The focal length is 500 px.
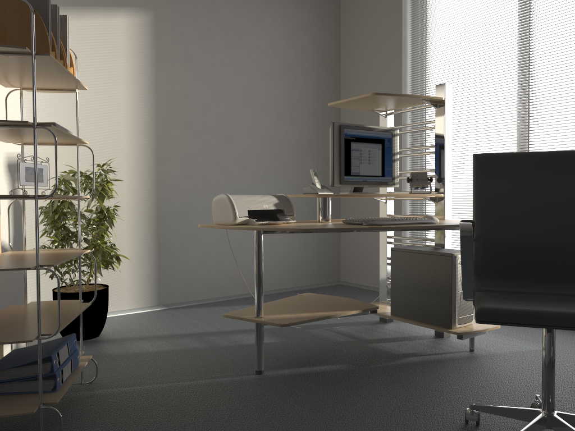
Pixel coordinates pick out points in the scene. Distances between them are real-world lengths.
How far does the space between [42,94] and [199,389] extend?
2.37 m

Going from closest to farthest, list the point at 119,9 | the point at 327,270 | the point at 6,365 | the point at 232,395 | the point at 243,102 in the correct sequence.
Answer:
the point at 6,365
the point at 232,395
the point at 119,9
the point at 243,102
the point at 327,270

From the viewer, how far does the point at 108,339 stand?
309 centimetres

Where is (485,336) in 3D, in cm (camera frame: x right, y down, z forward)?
(124, 76, 311)

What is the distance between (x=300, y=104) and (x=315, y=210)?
3.37 ft

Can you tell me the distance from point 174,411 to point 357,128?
1830mm

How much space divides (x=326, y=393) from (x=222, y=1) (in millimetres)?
3366

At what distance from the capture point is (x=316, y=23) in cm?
483

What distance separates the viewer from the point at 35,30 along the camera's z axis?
1888mm

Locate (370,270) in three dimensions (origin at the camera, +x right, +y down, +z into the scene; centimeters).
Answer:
(79, 52, 475)

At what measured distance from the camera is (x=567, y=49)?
132 inches

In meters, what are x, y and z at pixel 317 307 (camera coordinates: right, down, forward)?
(0.16, 0.49, 2.68)

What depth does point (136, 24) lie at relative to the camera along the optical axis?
379 centimetres

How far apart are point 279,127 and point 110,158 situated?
5.20 feet

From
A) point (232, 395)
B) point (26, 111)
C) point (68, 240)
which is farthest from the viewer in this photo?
point (26, 111)

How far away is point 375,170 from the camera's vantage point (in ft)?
9.97

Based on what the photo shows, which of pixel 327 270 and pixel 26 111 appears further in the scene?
pixel 327 270

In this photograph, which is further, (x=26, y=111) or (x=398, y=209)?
(x=398, y=209)

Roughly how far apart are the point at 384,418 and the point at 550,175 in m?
1.14

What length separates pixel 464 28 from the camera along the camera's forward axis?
4085 millimetres

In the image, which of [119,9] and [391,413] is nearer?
[391,413]

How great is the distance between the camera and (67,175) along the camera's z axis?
2.87 metres

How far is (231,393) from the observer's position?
222cm
